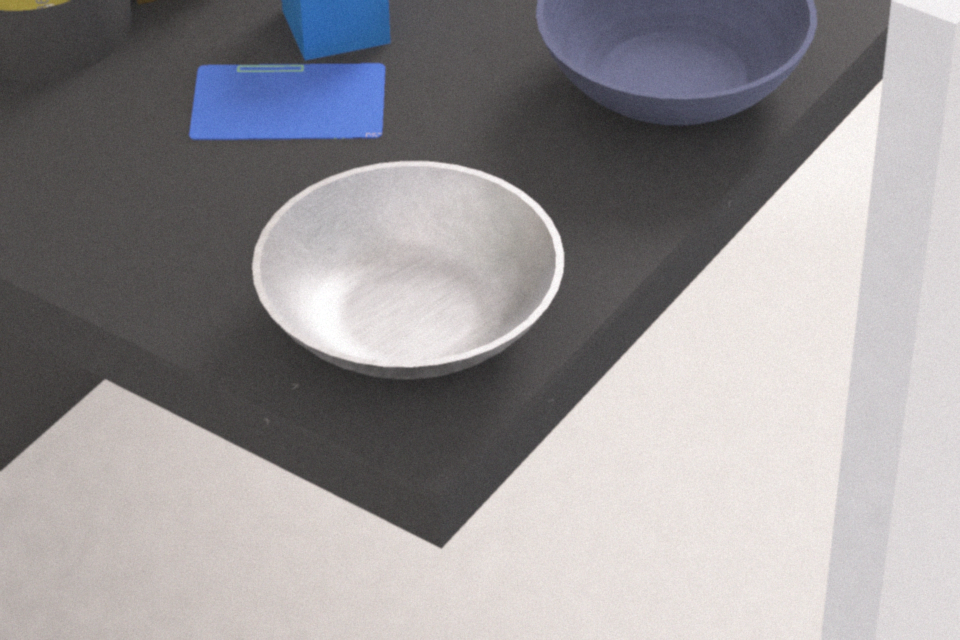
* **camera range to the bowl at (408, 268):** 1.12 meters.
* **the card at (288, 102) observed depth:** 1.21 meters.
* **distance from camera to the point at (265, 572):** 2.22 meters.
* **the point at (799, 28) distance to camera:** 1.20 meters.
